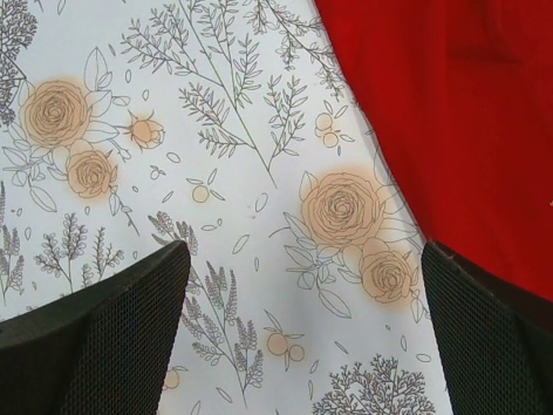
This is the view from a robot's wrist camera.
sensor-to-point at (443, 54) distance: 8.7 inches
distance from camera to the point at (2, 254): 10.6 inches
camera-to-point at (314, 311) distance: 9.4 inches
depth reading for the point at (483, 60): 9.0 inches
the point at (137, 72) depth value: 10.3 inches
